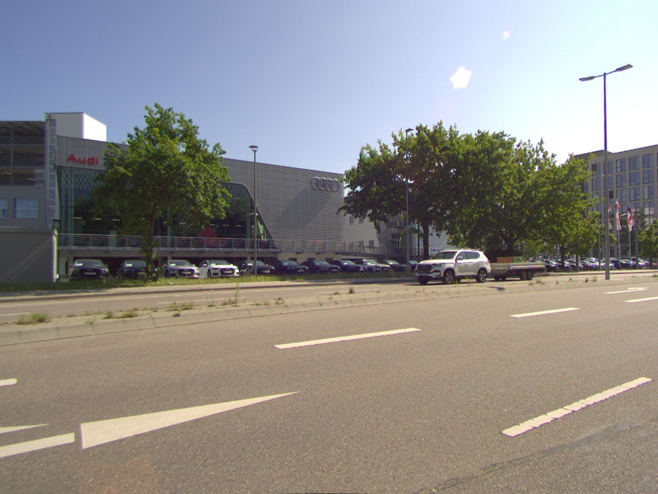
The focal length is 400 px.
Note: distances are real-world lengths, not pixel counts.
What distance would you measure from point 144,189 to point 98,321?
1270 cm

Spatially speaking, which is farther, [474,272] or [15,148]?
[15,148]

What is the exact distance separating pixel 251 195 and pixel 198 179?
24683mm

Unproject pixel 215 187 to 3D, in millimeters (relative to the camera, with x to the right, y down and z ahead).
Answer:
(-6057, -3022, 21546)

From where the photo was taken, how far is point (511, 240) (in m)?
38.9

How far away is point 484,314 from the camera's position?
9.22m

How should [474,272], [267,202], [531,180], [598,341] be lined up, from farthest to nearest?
[267,202], [531,180], [474,272], [598,341]

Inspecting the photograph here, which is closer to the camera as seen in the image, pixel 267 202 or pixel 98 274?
pixel 98 274

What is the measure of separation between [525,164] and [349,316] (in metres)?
36.2

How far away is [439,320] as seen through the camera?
27.4ft

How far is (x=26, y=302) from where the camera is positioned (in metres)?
12.5

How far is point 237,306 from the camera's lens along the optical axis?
8771 mm

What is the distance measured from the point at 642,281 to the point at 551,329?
15531mm

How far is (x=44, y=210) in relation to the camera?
63.3m

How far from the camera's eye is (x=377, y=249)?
195 feet

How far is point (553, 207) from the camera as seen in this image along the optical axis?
38.5m

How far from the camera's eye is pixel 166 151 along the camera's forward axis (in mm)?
18203

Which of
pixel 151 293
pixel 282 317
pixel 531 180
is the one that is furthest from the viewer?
pixel 531 180

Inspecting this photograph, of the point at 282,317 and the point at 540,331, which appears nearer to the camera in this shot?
the point at 540,331

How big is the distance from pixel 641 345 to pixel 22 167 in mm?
81645

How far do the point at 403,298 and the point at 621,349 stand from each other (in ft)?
19.6

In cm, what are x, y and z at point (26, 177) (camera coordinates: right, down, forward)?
(-5575, -1228, 7469)

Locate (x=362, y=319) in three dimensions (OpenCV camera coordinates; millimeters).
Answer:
(694, 1437, 8370)
